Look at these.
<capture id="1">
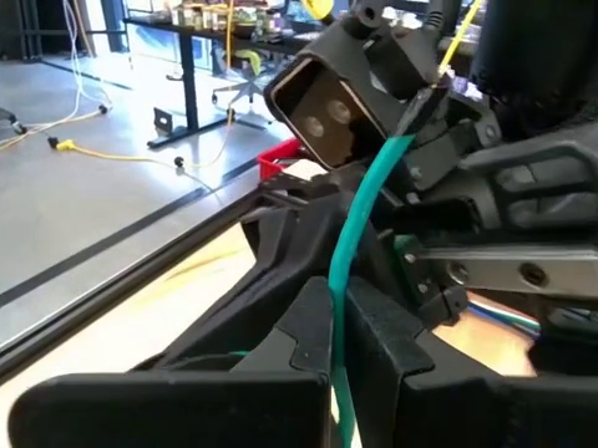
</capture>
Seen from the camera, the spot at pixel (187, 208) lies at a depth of 85.0 inches.
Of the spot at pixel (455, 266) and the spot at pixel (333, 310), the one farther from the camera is the spot at pixel (455, 266).
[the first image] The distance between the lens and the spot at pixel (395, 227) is 5.3 inches.
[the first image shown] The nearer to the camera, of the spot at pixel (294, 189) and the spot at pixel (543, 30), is the spot at pixel (543, 30).
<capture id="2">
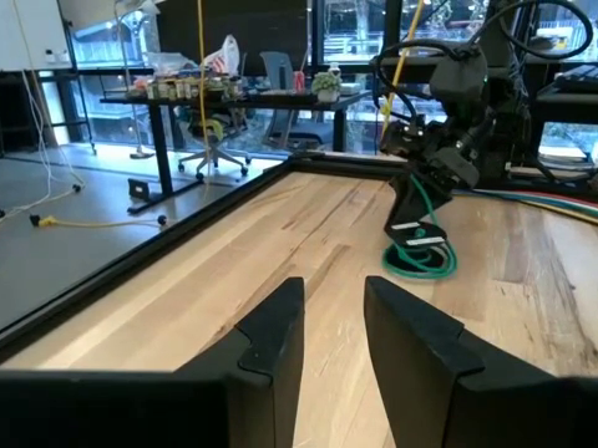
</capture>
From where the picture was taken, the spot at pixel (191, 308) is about 15.6 inches away.
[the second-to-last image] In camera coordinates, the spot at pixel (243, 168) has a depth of 102.2 inches.
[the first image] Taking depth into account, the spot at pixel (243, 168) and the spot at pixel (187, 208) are 22.4 inches apart.
